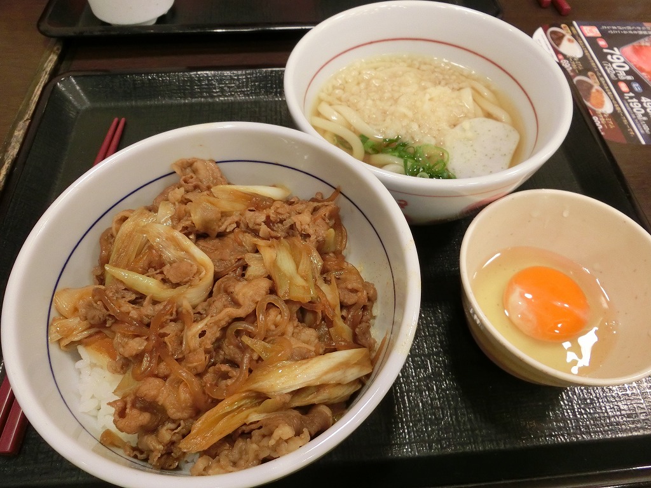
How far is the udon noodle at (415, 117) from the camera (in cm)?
34.9
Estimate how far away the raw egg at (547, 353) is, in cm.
29.5
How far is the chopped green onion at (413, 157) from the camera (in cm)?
33.2
